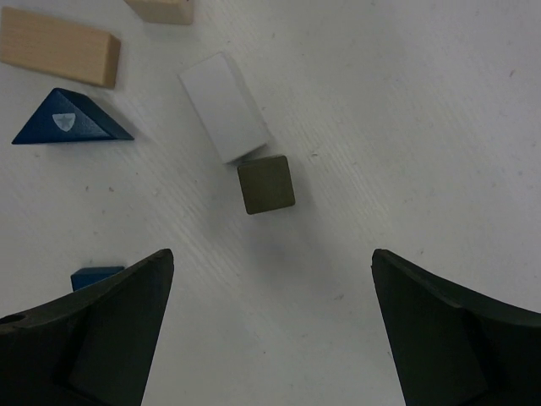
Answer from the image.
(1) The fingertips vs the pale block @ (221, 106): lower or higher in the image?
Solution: Lower.
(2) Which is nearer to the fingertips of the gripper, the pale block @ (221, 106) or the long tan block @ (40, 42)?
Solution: The pale block.
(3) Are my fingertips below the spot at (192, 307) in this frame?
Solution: No.
